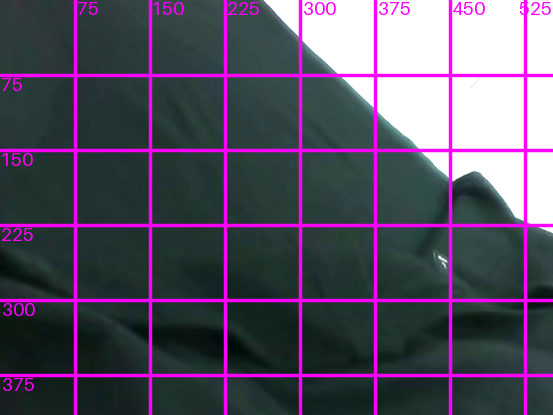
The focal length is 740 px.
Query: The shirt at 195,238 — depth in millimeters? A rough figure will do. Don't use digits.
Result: three hundred fifty-eight millimetres
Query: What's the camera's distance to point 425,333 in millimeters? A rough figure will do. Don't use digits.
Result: four hundred eight millimetres
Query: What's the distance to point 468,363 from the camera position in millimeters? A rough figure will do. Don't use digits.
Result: four hundred millimetres
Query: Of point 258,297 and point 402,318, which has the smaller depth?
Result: point 258,297
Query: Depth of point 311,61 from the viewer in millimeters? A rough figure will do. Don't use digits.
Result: six hundred twenty-five millimetres
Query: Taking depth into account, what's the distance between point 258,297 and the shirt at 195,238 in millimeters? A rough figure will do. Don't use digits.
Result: forty-two millimetres
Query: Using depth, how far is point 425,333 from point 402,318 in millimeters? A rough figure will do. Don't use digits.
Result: sixteen millimetres
